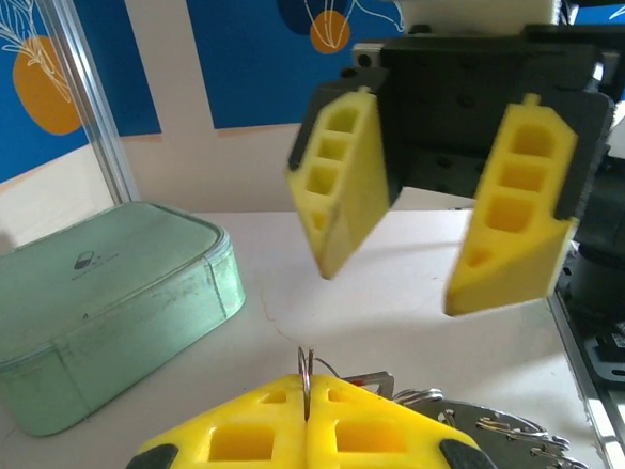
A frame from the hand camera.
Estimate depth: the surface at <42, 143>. 0.696 m
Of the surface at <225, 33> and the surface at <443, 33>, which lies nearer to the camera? the surface at <443, 33>
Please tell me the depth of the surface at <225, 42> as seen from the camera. 0.685 m
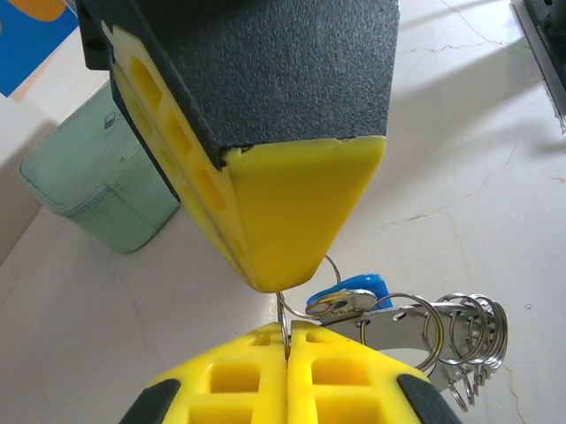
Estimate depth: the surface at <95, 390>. 0.312 m
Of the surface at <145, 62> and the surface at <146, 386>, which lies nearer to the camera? the surface at <145, 62>
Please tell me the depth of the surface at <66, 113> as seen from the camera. 0.672 m
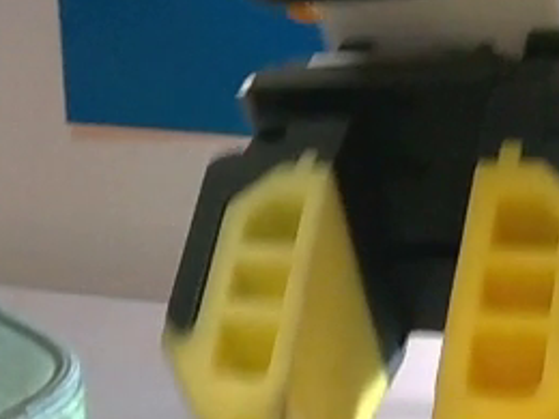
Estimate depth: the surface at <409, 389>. 0.595 m
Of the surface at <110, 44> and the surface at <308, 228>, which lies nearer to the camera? the surface at <308, 228>
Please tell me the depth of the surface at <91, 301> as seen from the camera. 0.723 m
